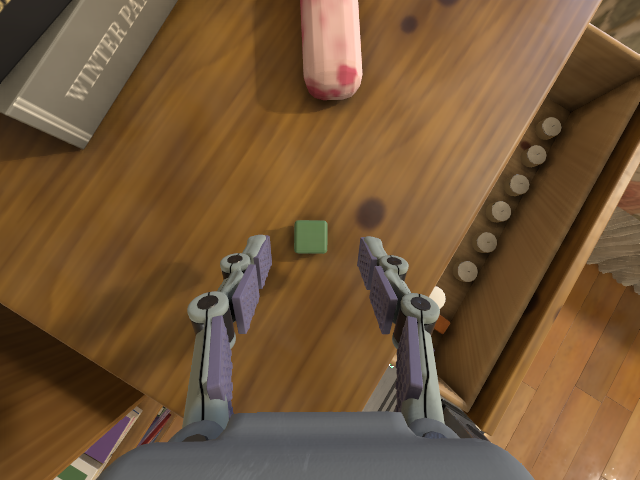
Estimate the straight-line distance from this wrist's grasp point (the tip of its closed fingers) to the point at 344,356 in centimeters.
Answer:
10.1

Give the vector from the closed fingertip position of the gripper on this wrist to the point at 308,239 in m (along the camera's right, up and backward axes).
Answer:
(-0.006, 0.015, -0.036)

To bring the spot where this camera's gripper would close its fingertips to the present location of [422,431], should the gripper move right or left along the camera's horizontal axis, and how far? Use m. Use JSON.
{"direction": "right", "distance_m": 0.027}

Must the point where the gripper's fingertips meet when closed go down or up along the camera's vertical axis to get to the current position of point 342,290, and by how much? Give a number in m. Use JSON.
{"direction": "down", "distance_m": 0.029}

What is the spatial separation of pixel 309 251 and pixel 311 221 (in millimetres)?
23

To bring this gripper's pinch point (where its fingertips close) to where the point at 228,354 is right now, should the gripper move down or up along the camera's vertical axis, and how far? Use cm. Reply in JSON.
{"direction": "down", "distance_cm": 2.8}

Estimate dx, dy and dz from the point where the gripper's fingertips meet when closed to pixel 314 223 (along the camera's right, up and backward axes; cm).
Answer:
(-0.1, 2.7, -3.7)

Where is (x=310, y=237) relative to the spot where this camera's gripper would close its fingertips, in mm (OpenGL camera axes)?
(-4, 16, -36)

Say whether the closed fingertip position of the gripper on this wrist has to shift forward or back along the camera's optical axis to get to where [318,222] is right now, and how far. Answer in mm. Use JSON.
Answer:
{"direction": "forward", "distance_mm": 37}

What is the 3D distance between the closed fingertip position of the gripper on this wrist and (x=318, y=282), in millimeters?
58

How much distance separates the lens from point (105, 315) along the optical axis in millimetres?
186

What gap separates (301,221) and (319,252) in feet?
0.091

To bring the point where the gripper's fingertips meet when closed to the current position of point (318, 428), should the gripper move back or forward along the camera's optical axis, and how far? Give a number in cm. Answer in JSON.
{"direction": "back", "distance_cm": 9.3}

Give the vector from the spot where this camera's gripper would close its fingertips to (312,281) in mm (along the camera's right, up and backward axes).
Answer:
(-3, -21, -54)

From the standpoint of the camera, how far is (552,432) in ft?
3.240

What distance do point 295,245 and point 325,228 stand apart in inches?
1.05

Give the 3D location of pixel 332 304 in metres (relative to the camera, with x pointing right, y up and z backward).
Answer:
(0.011, -0.055, -0.193)

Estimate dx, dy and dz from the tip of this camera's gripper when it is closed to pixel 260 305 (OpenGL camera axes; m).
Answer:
(-0.047, -0.041, -0.051)

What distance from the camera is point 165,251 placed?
0.625 ft

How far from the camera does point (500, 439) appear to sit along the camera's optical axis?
3.210 ft
